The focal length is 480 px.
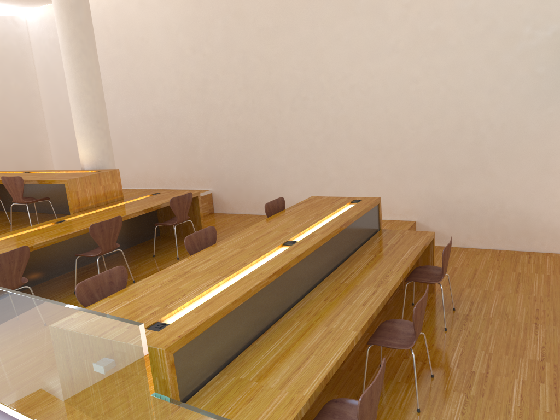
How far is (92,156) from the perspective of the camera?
623 cm

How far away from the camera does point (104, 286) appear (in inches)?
116

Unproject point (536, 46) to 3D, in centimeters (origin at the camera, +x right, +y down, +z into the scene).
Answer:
(270, -172, 511)

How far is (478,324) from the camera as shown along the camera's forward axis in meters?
4.00

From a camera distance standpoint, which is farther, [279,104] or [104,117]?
[279,104]

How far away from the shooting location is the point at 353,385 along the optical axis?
3305mm

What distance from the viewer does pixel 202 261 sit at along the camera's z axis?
130 inches

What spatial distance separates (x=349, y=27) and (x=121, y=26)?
12.6ft

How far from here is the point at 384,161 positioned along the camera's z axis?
6.17 metres

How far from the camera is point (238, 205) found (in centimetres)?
742

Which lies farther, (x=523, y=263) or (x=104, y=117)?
(x=104, y=117)

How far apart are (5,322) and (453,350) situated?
299 centimetres

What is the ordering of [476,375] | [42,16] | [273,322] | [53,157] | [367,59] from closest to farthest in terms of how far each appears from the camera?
[273,322] < [476,375] < [367,59] < [42,16] < [53,157]

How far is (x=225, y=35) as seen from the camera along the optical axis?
6843 mm

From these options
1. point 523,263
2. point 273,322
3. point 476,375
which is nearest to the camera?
point 273,322

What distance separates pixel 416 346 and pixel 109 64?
6.70m

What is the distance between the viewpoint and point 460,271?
17.0 ft

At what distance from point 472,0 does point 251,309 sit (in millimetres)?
4428

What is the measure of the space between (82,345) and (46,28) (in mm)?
7965

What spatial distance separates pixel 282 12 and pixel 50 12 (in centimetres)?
453

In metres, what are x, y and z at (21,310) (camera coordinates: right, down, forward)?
(-1.34, 0.52, 2.50)

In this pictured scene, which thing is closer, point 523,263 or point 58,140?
point 523,263

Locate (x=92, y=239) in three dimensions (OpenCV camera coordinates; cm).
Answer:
(-216, 34, 556)
